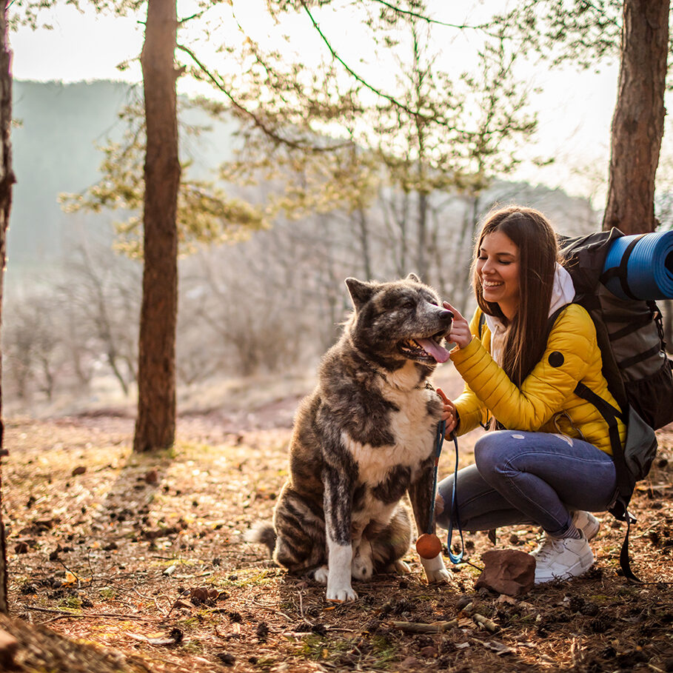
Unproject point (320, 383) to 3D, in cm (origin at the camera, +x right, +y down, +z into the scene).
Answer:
(-11, 32, 362)

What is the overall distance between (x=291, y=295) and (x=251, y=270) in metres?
2.66

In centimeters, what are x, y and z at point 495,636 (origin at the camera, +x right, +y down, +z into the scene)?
(75, 141, 250)

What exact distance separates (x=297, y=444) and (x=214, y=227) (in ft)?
23.8

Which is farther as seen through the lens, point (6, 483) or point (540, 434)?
point (6, 483)

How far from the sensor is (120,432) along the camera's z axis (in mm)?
14102

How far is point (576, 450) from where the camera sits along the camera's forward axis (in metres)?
3.07

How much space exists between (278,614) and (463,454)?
5056mm

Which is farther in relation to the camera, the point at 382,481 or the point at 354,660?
the point at 382,481

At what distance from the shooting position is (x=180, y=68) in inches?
295

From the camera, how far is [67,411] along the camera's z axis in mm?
21562

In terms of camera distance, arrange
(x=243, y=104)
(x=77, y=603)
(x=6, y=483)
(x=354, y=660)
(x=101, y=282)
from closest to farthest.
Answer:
(x=354, y=660), (x=77, y=603), (x=6, y=483), (x=243, y=104), (x=101, y=282)

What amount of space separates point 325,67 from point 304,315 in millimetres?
23594

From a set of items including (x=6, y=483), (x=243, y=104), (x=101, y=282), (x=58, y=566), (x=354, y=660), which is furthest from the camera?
(x=101, y=282)

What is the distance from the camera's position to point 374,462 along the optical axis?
3.27 m

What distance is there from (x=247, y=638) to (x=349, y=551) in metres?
0.87

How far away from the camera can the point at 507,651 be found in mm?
2322

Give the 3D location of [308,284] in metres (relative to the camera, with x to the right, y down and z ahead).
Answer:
(-1.71, -3.15, 32.28)

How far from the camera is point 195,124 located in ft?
29.0

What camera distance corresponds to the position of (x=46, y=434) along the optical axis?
1220 cm

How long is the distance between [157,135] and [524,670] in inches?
305

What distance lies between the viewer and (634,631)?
241cm

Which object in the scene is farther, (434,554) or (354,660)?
(434,554)
